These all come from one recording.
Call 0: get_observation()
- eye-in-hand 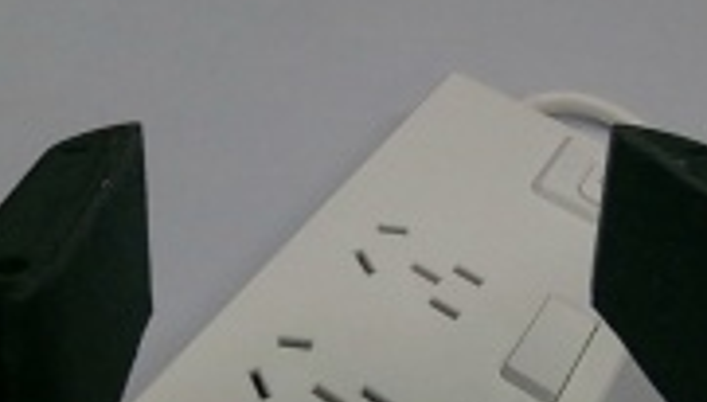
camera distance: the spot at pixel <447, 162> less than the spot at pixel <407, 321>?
nope

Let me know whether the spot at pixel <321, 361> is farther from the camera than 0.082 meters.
yep

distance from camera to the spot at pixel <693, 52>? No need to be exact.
approx. 0.33 meters

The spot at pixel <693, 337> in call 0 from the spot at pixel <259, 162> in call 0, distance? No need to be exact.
approx. 0.20 meters

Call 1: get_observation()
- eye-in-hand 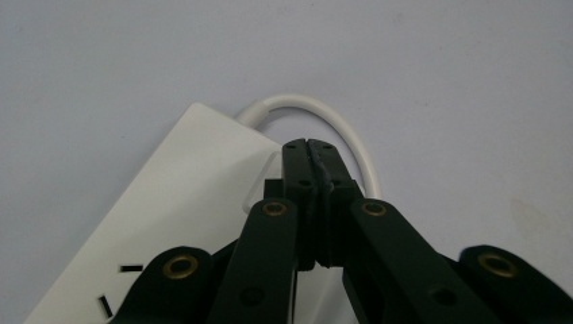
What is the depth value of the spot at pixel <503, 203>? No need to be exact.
approx. 0.16 meters

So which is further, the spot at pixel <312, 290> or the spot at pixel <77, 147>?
the spot at pixel <77, 147>

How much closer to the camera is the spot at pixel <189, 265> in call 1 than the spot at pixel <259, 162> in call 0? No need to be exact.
0.21 meters

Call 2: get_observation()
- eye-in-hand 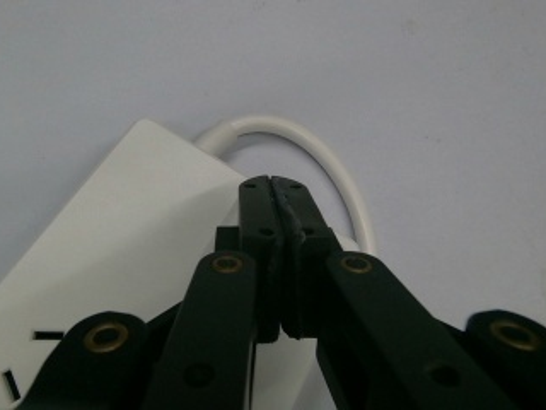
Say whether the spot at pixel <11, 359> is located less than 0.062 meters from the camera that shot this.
nope

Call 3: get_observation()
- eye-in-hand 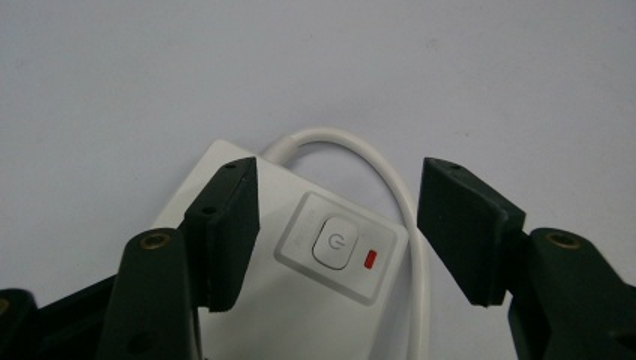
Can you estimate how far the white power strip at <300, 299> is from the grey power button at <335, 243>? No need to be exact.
approx. 0.02 meters

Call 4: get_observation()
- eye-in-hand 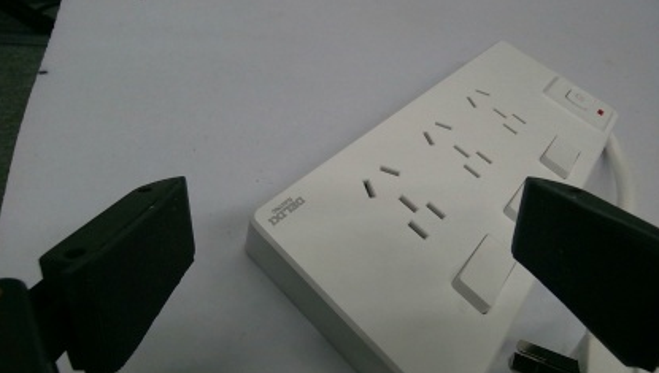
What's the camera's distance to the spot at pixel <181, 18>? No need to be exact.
approx. 0.21 meters

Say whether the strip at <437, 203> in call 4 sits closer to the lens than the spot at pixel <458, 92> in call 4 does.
yep

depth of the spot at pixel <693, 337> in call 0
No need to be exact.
approx. 0.09 meters

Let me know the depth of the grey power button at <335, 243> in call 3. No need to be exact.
approx. 0.12 meters

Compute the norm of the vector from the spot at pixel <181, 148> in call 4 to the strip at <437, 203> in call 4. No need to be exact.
approx. 0.12 meters

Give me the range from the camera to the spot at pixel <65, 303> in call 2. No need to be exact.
approx. 0.10 meters

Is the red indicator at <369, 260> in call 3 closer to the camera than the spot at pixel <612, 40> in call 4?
yep

